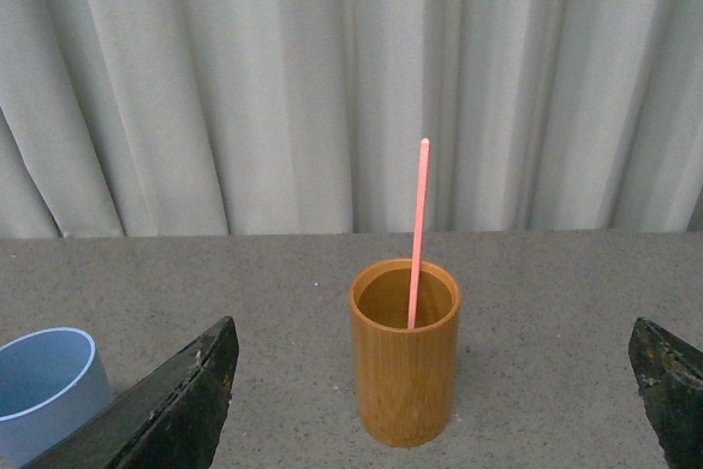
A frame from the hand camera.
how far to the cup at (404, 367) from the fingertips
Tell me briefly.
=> Measured from the fingertips, the cup at (404, 367) is 23.8 centimetres away.
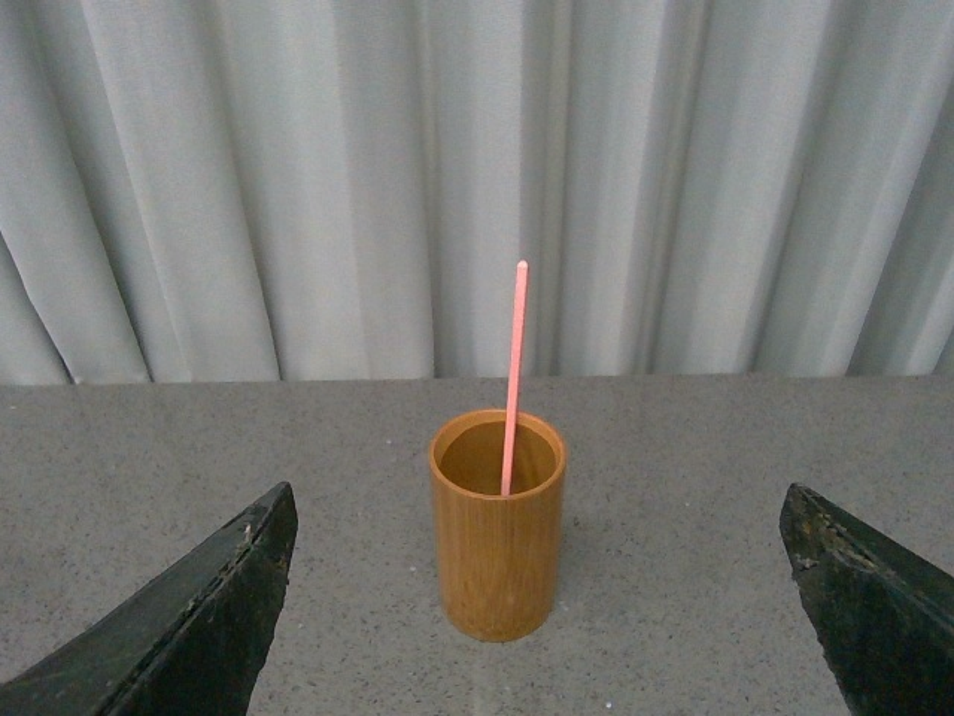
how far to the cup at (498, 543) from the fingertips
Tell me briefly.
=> Measured from the fingertips, the cup at (498, 543) is 24.0 centimetres away.
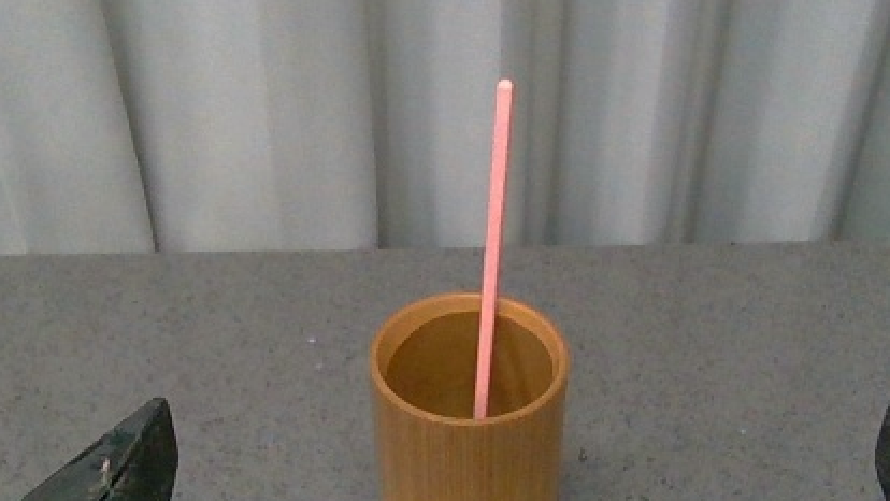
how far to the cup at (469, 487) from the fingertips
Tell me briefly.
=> Measured from the fingertips, the cup at (469, 487) is 23.9 centimetres away.
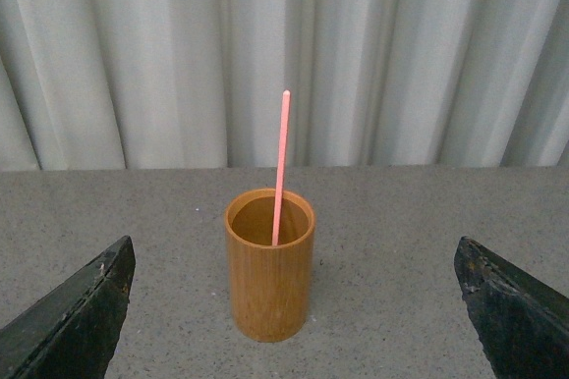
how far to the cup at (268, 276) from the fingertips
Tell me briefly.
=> Measured from the fingertips, the cup at (268, 276) is 23.8 centimetres away.
